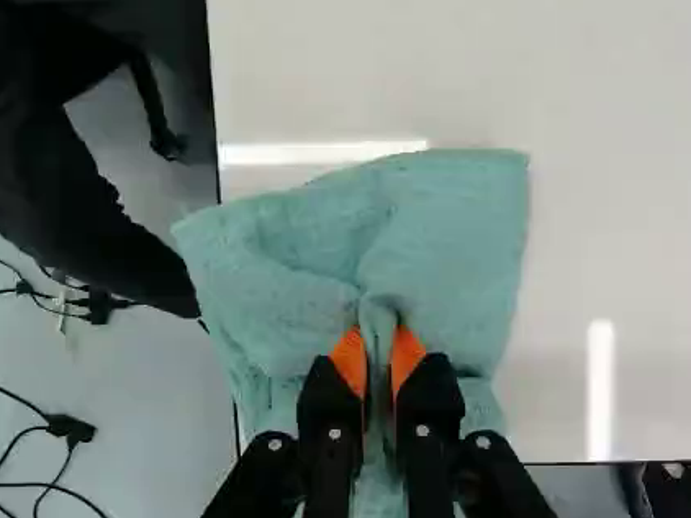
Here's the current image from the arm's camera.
Question: camera to the point at (x=269, y=227) distance pls
Answer: In this image, the depth of the point at (x=269, y=227) is roughly 18.1 centimetres.

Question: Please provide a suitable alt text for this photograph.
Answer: A two-fingered robotic gripper pinches a folded cloth at the edge of a glossy table.

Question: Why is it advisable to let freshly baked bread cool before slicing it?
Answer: Cooling allows the interior of the bread to set, so that it slices cleanly and does not become gummy.

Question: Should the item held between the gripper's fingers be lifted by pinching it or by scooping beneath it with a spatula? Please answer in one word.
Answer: Pinching

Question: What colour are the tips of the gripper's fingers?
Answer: Orange

